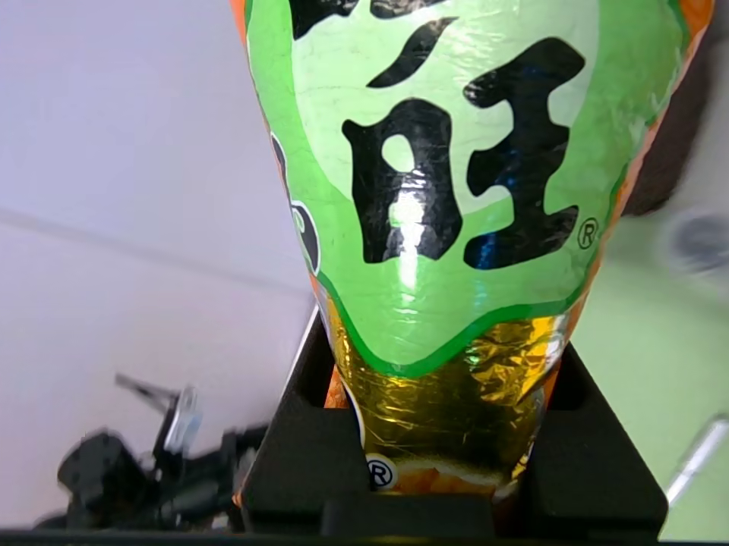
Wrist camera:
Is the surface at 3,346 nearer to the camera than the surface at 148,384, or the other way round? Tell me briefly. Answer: It's the surface at 3,346.
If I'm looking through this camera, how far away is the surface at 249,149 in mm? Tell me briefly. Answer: Depth: 743 millimetres.
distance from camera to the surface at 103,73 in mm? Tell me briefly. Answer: Roughly 630 millimetres.
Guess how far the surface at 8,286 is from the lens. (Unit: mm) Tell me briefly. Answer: Depth: 688 millimetres.
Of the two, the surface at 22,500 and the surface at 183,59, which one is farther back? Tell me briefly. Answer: That would be the surface at 22,500.
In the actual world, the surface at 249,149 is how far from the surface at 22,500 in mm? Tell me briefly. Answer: About 693 millimetres apart.
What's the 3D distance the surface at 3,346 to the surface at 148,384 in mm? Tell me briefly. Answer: Close to 210 millimetres.
